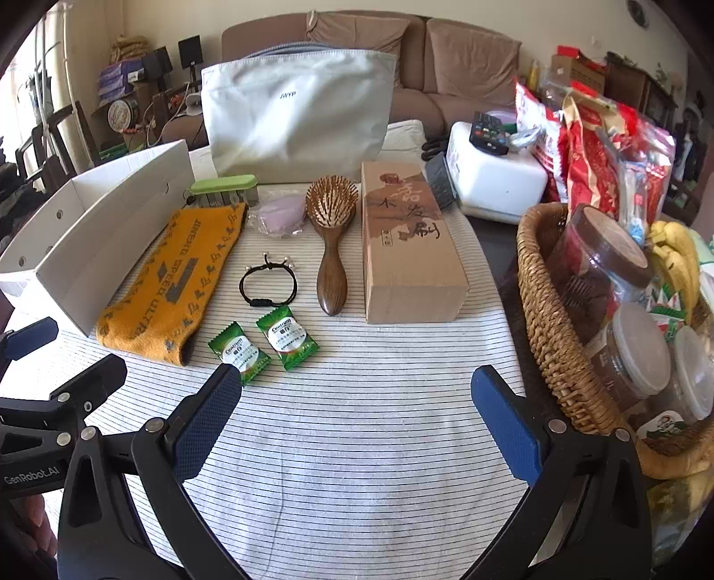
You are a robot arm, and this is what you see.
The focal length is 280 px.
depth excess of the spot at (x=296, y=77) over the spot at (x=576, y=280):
12.5 cm.
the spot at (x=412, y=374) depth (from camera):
20.5 cm.
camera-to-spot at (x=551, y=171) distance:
26.8 cm.
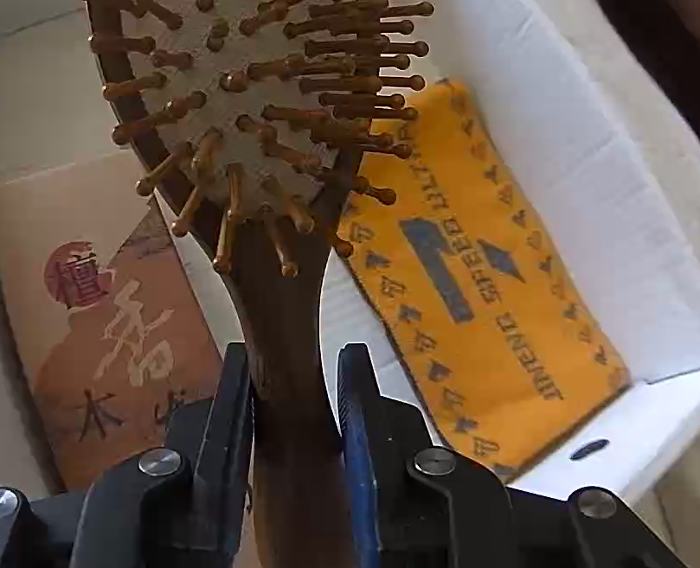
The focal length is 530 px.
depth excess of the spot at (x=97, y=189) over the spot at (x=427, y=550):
14.3 cm.
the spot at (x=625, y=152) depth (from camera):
24.9 cm.
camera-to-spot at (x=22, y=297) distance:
18.5 cm.
